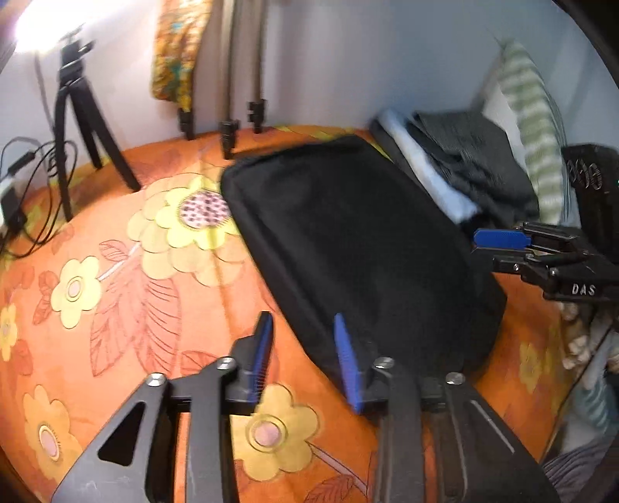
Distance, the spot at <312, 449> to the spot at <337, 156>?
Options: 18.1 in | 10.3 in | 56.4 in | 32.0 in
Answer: 10.3 in
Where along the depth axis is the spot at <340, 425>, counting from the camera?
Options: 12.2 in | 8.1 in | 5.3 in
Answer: 5.3 in
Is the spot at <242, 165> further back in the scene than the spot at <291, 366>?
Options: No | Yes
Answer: Yes
